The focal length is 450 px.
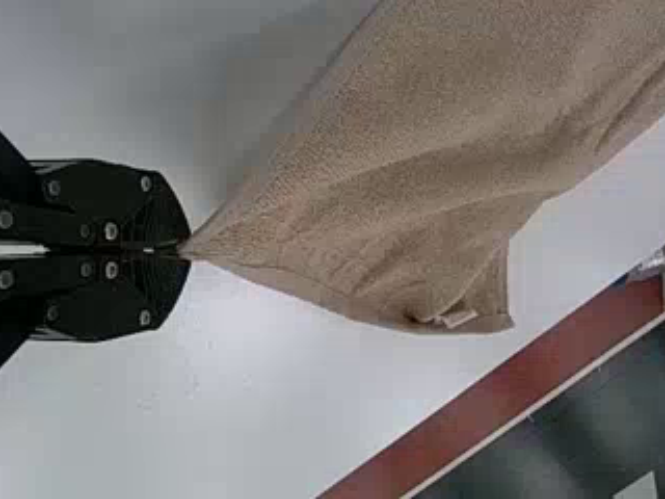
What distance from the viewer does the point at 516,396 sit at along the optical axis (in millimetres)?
2547

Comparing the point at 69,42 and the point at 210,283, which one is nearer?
the point at 69,42

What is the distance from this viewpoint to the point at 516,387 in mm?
2471

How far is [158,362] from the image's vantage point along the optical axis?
32.5cm

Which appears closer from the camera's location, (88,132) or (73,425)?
(88,132)

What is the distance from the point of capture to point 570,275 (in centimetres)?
43.2

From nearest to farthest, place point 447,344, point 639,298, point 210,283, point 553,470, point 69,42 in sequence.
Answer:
point 69,42 → point 210,283 → point 447,344 → point 639,298 → point 553,470

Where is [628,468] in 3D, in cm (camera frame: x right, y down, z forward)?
(314.6, 233.0, 469.5)

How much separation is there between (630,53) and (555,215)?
13.4 cm

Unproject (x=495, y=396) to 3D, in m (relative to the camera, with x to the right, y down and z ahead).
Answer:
(0.889, 0.798, 2.434)

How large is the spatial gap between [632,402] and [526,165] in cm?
399.6

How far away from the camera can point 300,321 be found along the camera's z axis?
1.140 feet

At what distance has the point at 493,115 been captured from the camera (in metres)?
0.287

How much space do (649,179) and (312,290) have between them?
31.4cm

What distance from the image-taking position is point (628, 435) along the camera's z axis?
154.69 inches

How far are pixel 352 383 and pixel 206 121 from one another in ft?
0.856

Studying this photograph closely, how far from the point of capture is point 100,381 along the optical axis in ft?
1.045

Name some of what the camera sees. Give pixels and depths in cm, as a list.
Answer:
- towel [435,188]: 29.6 cm
